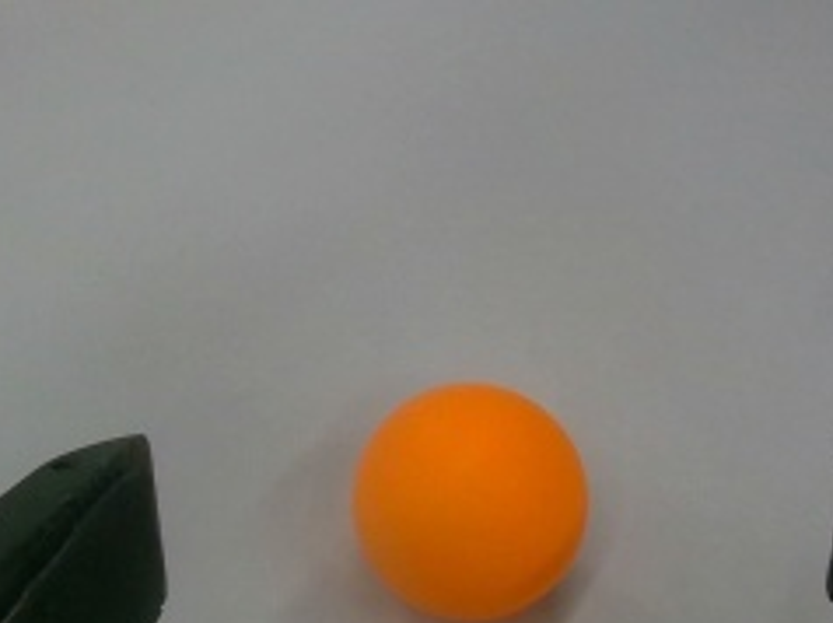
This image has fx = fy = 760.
- how wide would u say the orange ball @ (467, 488) is
Round it.
- 4 centimetres.
- The orange ball @ (467, 488) — depth? Round it.
- 11 centimetres.
